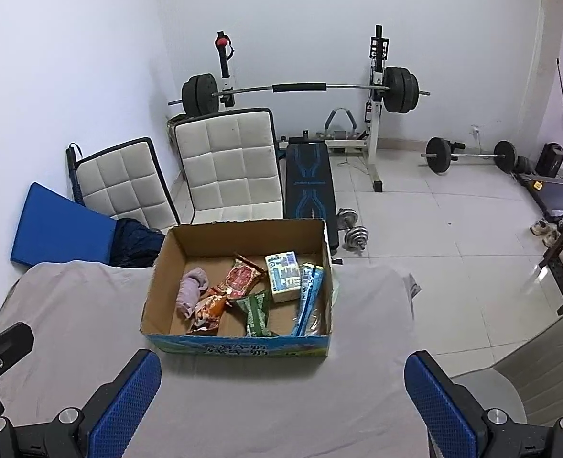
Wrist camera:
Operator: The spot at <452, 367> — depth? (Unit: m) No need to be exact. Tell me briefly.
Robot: Around 1.0 meters.
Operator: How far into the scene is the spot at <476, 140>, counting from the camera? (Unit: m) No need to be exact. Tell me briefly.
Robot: Around 2.1 meters.
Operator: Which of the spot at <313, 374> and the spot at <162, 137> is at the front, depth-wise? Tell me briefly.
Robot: Pretty sure it's the spot at <313, 374>.
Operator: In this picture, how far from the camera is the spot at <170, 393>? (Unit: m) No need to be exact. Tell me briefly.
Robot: Estimated at 0.4 meters.
